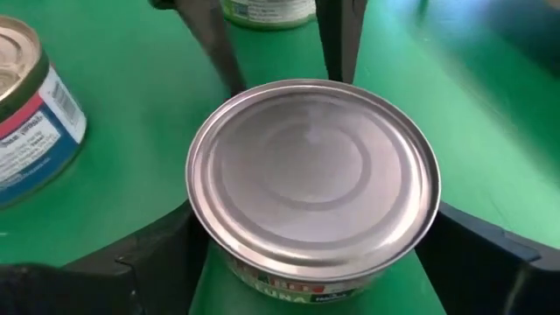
in my own camera frame should I move up or down so I'm pointing straight at the flat round silver-lidded metal tin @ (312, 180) -> up
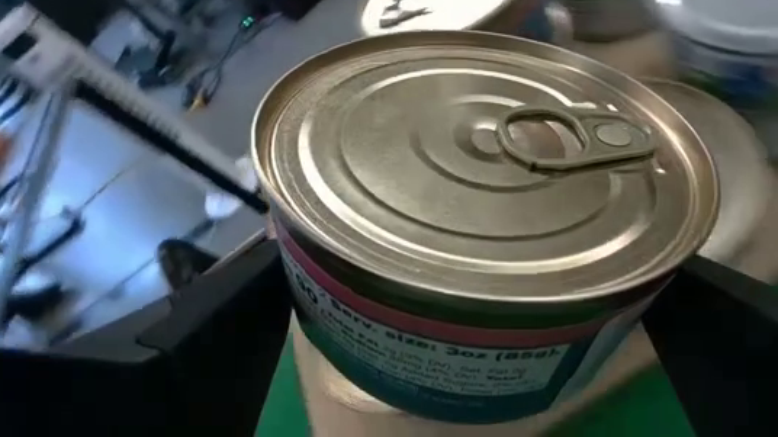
in my own camera frame should I move up or down so I'm pointing straight at the gold-lidded can @ (486, 190) -> up
